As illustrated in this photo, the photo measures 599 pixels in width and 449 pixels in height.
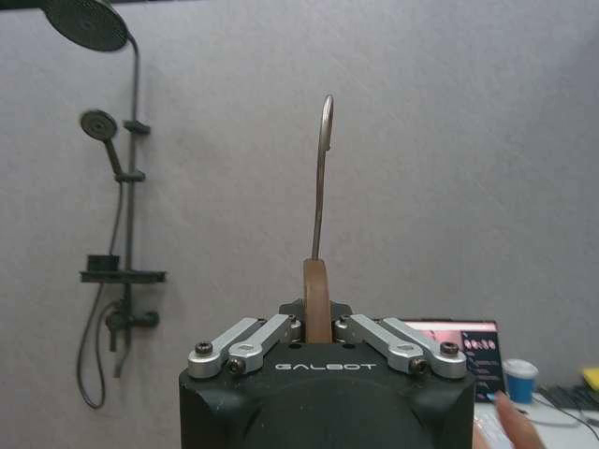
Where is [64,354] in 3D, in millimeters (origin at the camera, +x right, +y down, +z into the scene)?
(-915, 503, 1428)

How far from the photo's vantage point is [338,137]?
1336 millimetres

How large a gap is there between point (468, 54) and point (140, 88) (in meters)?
1.26

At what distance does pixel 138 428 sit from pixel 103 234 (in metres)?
0.76

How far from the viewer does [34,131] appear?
4.912 ft

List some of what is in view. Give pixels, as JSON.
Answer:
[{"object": "metal hook", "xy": [320, 176]}]

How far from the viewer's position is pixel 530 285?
126.4 centimetres

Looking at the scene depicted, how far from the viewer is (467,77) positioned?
132.2 centimetres

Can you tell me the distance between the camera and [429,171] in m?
1.32

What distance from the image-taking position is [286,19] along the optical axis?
1406 mm

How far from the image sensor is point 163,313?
1394 millimetres

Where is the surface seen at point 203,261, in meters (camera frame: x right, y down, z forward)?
(-0.352, 0.132, 1.389)

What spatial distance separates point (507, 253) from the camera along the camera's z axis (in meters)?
1.28

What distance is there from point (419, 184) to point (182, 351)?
1076 mm

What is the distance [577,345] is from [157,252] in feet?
5.03
